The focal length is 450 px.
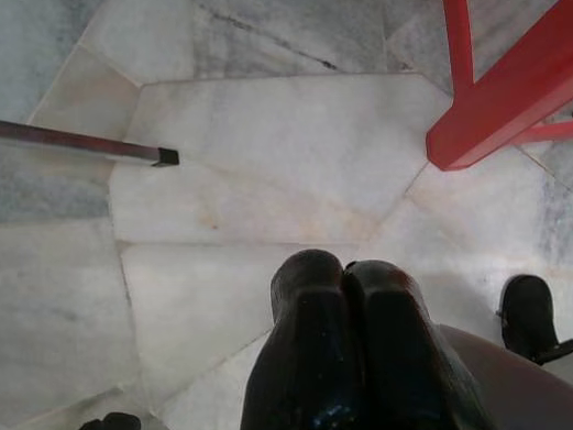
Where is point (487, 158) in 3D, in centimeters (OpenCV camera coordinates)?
(30.2, -8.4, 66.0)

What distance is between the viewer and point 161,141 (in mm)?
673

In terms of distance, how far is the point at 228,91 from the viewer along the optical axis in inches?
26.55

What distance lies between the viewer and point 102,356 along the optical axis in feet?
2.11

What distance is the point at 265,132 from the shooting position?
2.180ft

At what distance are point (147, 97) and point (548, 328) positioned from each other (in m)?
0.66

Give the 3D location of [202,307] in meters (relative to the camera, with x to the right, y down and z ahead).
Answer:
(-0.120, 0.134, 0.642)

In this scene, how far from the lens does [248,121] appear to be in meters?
0.67

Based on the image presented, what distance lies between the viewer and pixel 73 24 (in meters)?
0.70

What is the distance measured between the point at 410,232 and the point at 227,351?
318mm

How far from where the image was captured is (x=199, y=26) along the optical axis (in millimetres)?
691

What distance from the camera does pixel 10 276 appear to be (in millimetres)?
661

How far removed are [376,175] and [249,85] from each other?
23.3cm

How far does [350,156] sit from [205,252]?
25.5 centimetres

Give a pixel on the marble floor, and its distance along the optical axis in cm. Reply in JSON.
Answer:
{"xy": [244, 188], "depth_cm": 65.8}
